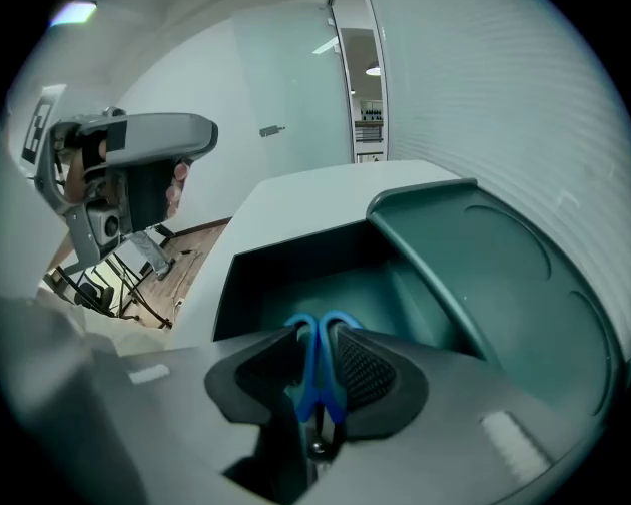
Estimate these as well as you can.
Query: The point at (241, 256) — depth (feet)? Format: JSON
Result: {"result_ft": 0.5}
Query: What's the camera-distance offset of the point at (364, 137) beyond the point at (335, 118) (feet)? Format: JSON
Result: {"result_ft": 1.5}
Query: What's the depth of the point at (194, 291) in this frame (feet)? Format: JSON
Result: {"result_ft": 0.6}
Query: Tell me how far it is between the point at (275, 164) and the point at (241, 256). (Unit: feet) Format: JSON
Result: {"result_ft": 5.7}
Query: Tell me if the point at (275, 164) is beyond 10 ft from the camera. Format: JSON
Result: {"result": false}
